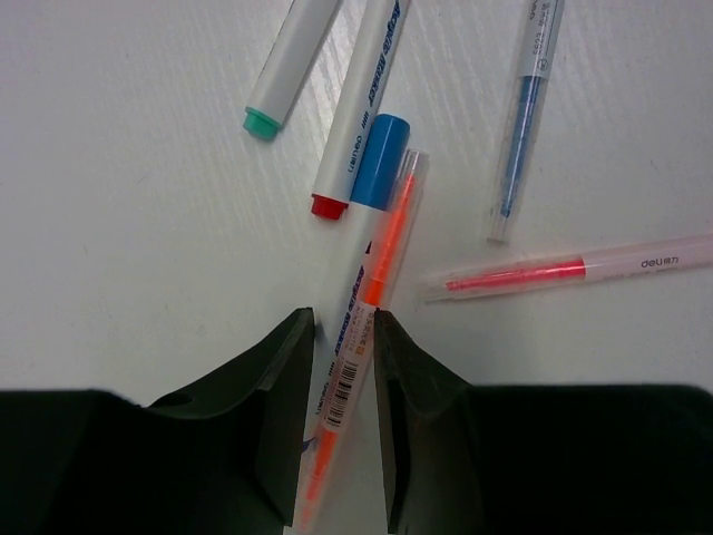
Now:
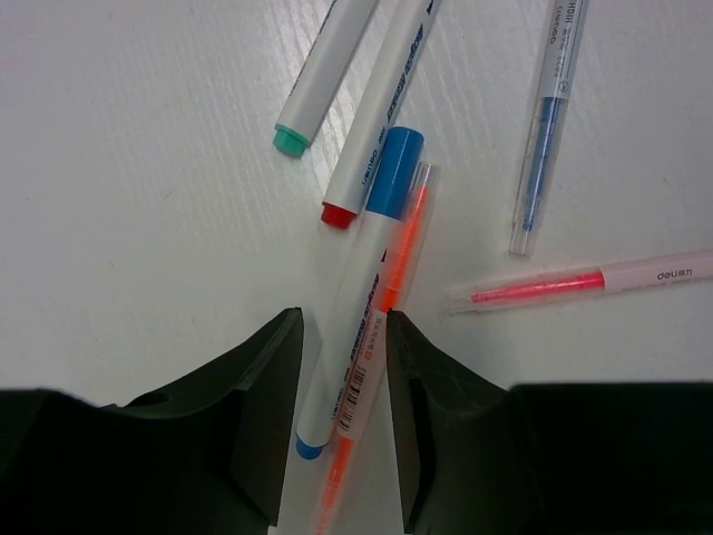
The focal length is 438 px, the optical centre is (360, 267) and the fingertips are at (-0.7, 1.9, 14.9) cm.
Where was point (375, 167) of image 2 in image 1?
[361, 155]
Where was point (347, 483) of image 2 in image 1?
[330, 478]
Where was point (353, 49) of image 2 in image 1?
[326, 28]
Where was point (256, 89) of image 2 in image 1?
[227, 71]
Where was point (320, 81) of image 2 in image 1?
[290, 62]
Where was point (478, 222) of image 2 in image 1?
[457, 208]
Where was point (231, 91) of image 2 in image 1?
[202, 74]
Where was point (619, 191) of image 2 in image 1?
[603, 174]
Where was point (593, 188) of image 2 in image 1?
[574, 172]
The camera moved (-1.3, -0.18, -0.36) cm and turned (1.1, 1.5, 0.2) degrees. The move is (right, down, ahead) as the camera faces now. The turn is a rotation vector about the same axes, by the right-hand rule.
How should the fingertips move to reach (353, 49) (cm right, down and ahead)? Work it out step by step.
Same point in image 1: (326, 28)
Lens distortion: small
With the camera's turn undone = (326, 28) rotated by (-1.1, -1.5, -0.2) degrees = (314, 38)
Shift in x = 314 - 353 = -39 px
Pixels from centre = 314 - 360 = -46 px
Depth = (focal length * move right - pixels from centre * move ahead) / shift = (438 * (-1.3) - (-46) * (-0.36)) / (-39) = (-569.4 - 16.56) / (-39) = -585.96 / (-39) = 15.0 cm
Right of the camera = (x - centre x) * depth / focal length = (353 - 360) * 15.0 / 438 = -0.2 cm
Down from the camera = (y - centre y) * depth / focal length = (49 - 267) * 15.0 / 438 = -7.5 cm
From the fingertips = (right, down, depth) - fingertips = (-0.2, -7.5, 15.0) - (-0.7, 1.9, 14.9) = (0.5, -9.4, 0.1) cm
If I closed now, would that point be between the fingertips? no
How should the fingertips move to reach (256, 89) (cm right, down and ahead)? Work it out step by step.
Same point in image 1: (227, 71)
Lens distortion: small
With the camera's turn undone = (227, 71) rotated by (-1.1, -1.5, -0.2) degrees = (215, 80)
Shift in x = 215 - 256 = -41 px
Pixels from centre = 215 - 360 = -145 px
Depth = (focal length * move right - pixels from centre * move ahead) / shift = (438 * (-1.3) - (-145) * (-0.36)) / (-41) = (-569.4 - 52.2) / (-41) = -621.6 / (-41) = 15.2 cm
Right of the camera = (x - centre x) * depth / focal length = (256 - 360) * 15.2 / 438 = -3.6 cm
Down from the camera = (y - centre y) * depth / focal length = (89 - 267) * 15.2 / 438 = -6.2 cm
From the fingertips = (right, down, depth) - fingertips = (-3.6, -6.2, 15.2) - (-0.7, 1.9, 14.9) = (-2.9, -8.1, 0.3) cm
If I closed now, would that point be between the fingertips? no
